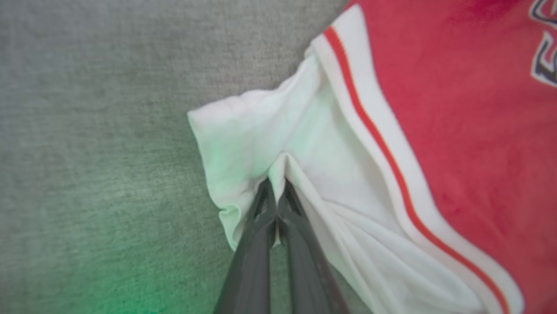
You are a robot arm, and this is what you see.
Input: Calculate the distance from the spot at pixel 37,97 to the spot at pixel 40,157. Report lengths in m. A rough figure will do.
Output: About 0.02 m.
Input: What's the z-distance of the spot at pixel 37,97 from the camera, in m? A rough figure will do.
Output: About 0.07 m.
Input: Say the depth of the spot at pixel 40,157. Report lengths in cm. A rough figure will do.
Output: About 7 cm.
